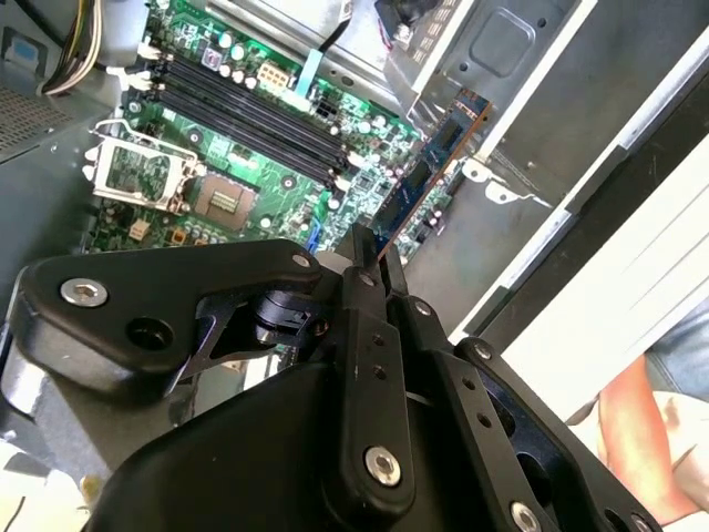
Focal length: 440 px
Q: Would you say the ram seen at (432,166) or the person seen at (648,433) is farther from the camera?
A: The person.
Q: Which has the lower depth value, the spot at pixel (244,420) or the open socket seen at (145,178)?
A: The spot at pixel (244,420).
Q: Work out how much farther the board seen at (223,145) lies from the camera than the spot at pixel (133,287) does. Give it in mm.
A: Roughly 247mm.
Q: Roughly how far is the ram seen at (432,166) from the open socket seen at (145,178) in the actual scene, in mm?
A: Roughly 268mm.
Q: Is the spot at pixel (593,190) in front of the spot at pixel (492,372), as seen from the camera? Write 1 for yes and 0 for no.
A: 0
